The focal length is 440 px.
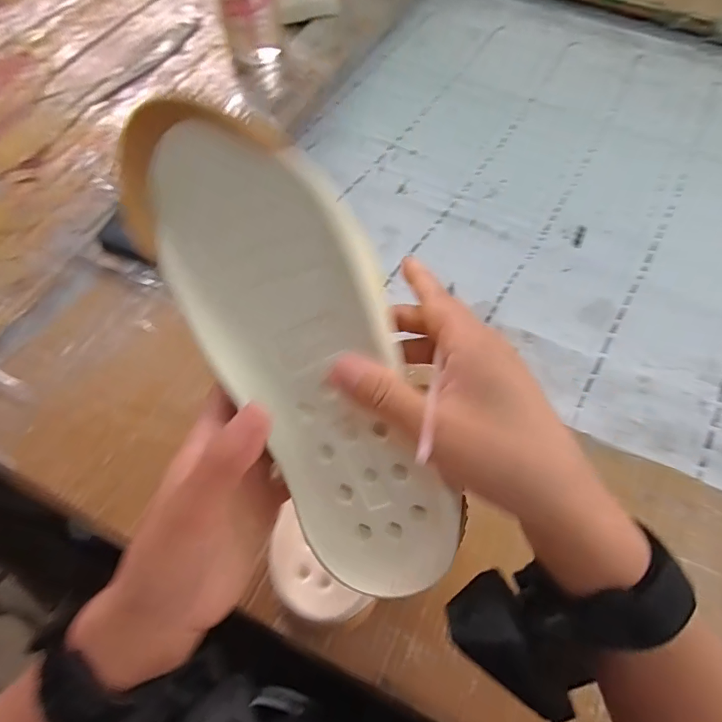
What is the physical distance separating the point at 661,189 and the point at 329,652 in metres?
0.701

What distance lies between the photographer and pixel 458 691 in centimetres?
32.2

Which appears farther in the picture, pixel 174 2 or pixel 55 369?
pixel 174 2

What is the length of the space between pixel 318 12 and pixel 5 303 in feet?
2.010

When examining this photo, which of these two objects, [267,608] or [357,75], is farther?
[357,75]

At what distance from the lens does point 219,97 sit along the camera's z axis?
61.7 cm

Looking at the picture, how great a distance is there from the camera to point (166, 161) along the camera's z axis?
21.2 centimetres

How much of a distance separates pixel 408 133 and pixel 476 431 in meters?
0.618

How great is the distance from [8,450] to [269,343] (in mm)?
341

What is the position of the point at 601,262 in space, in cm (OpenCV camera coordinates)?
(30.2, -12.4, 55.4)

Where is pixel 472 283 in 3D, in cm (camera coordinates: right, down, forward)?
(13.5, -9.4, 53.5)

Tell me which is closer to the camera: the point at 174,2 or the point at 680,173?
the point at 680,173

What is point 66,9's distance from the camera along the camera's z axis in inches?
27.68

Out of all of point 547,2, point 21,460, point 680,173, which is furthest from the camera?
point 547,2

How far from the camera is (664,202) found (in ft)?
1.983

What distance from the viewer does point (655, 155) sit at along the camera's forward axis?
0.646 m

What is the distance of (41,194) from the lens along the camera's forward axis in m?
0.528

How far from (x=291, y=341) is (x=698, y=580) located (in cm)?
38.9

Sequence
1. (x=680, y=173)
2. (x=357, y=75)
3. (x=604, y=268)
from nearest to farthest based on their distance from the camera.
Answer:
1. (x=604, y=268)
2. (x=680, y=173)
3. (x=357, y=75)

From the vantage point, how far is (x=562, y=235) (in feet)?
1.882

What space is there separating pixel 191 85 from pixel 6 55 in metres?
0.301

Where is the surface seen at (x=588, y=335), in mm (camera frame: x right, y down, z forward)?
(259, -29, 502)

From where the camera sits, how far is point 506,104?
27.43 inches
